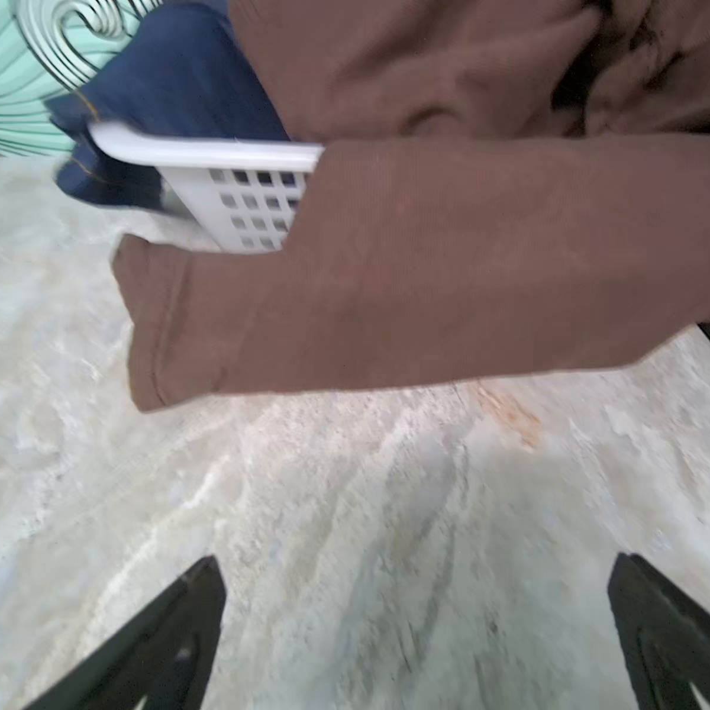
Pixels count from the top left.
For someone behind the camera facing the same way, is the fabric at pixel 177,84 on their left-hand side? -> Yes.
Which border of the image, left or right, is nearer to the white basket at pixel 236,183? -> Left.
